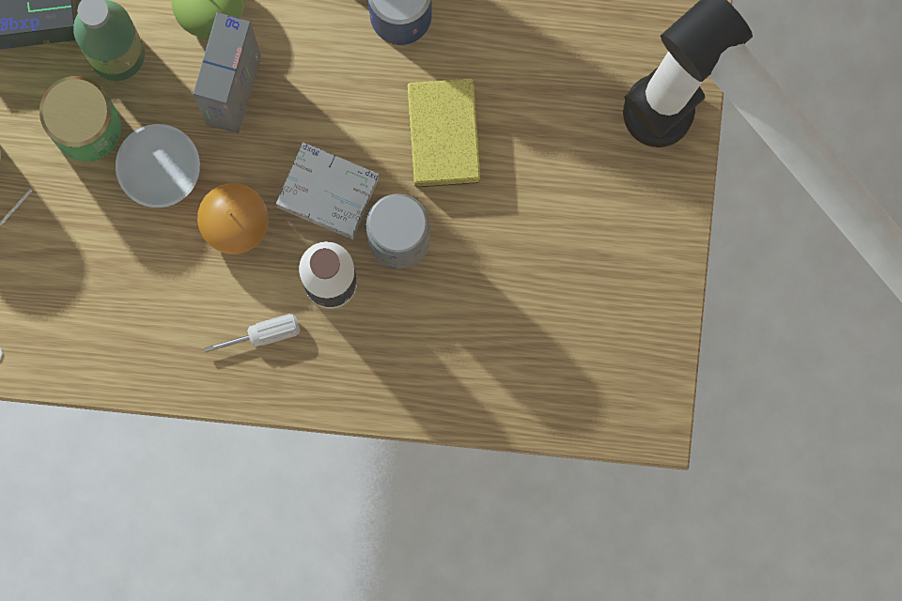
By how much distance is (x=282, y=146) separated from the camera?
327.5 cm

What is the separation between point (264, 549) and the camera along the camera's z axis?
13.446 ft

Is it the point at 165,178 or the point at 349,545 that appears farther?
the point at 349,545

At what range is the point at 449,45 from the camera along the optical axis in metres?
3.287

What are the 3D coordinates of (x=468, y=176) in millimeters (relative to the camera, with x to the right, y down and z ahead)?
(18, -131, 3239)

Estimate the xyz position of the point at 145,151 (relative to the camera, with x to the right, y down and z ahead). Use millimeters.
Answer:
(-324, -158, 3269)

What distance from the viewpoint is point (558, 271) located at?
10.702 ft

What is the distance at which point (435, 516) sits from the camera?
4104 mm

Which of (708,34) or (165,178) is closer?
(708,34)

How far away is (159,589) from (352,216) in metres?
1.018

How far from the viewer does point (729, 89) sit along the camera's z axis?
109.87 inches

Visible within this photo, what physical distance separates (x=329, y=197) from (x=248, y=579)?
99.1 centimetres

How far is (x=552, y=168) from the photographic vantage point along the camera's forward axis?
327.4cm

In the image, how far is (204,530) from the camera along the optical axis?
4.101 meters

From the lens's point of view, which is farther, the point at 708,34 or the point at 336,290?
the point at 336,290

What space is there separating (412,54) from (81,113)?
365mm

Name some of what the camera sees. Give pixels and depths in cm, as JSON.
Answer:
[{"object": "box", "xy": [227, 72], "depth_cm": 308.9}, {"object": "sponge", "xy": [443, 132], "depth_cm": 324.4}]

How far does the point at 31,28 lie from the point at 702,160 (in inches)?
28.35
